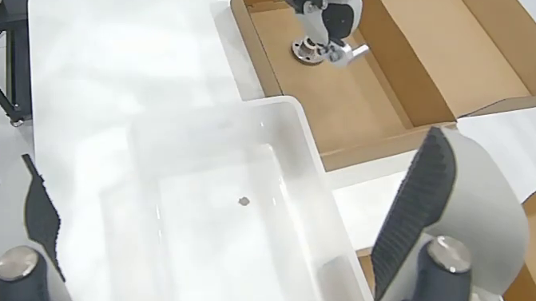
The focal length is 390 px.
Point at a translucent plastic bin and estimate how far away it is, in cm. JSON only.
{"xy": [258, 279], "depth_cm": 42.7}
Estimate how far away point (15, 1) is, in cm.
77.8
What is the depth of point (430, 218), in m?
0.082
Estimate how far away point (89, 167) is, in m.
0.457
